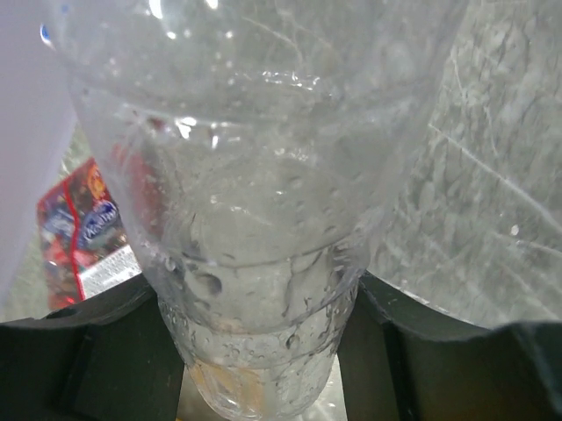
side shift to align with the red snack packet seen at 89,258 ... 21.1cm to the left
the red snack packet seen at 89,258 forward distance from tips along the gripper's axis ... 12.1cm
